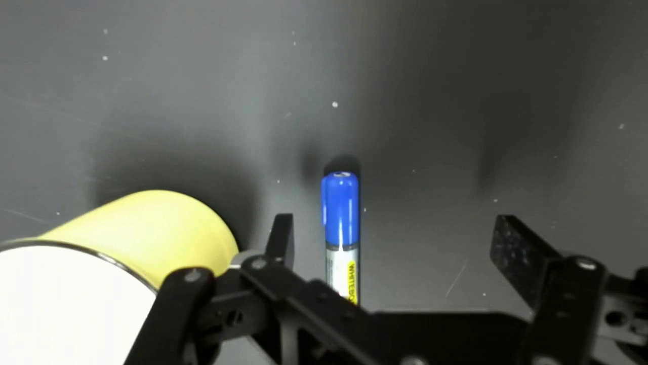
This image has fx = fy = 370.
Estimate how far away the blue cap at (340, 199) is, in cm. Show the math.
Physical size ≈ 3.9 cm
Edge pixels: (340, 172), (340, 246)
Size in pixels = 246 − 172 = 74 px
Depth = focal length × physical size ÷ size in pixels = 370 × 3.9 ÷ 74 = 19.5 cm
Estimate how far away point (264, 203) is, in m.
0.207
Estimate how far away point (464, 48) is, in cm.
18.2
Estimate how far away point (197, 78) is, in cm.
19.2
